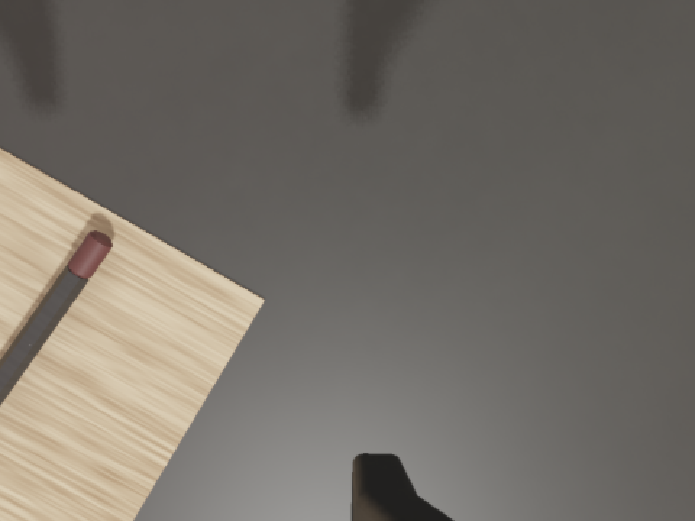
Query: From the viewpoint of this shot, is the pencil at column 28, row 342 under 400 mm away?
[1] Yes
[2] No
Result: [1] Yes
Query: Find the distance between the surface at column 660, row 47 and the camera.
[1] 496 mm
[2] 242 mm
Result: [2] 242 mm
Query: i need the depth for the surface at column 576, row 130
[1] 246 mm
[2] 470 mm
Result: [1] 246 mm
